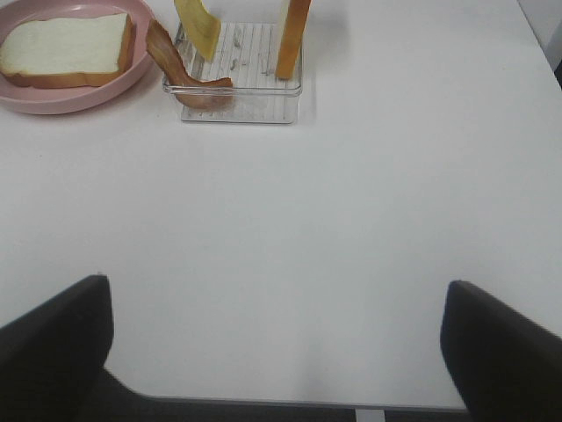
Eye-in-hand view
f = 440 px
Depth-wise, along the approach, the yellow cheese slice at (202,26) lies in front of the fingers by 434 millimeters.
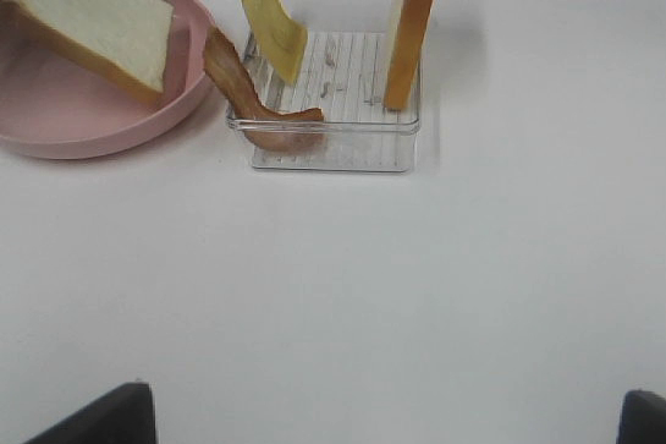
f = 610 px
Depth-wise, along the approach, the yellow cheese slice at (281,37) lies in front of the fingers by 434 millimeters.
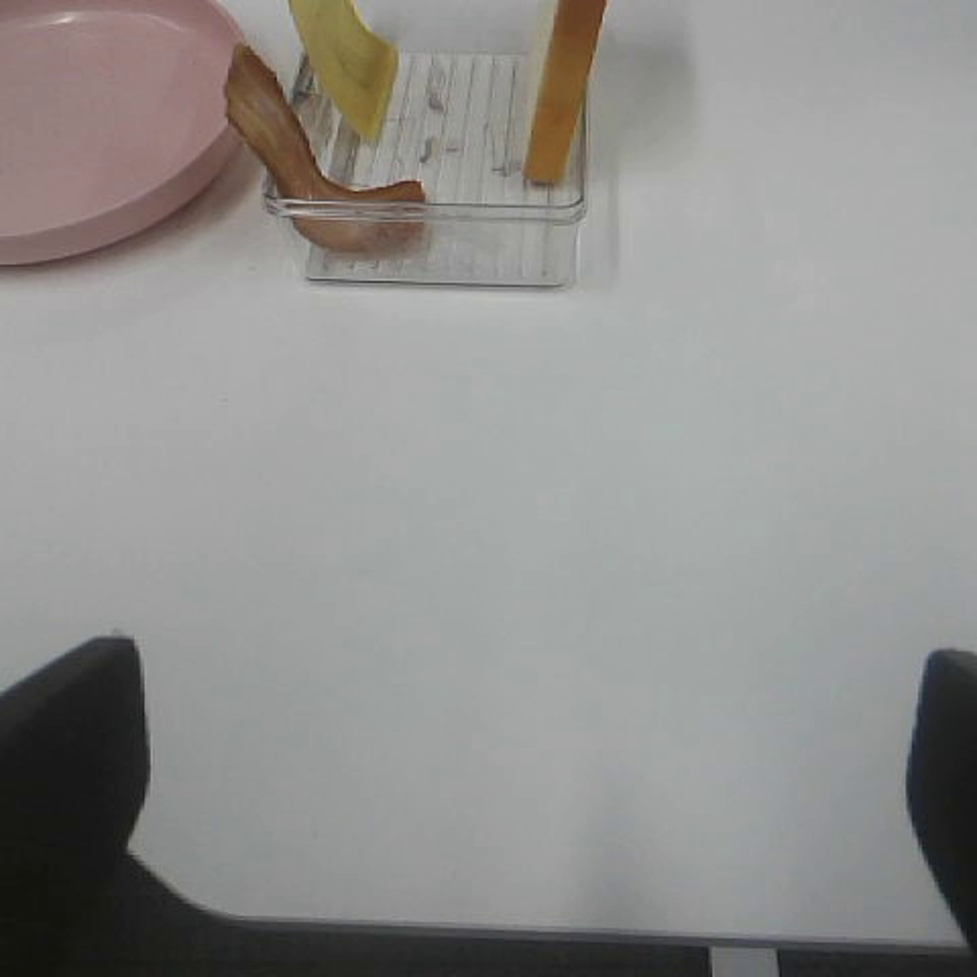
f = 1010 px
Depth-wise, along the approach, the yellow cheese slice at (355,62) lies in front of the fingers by 434 millimeters.
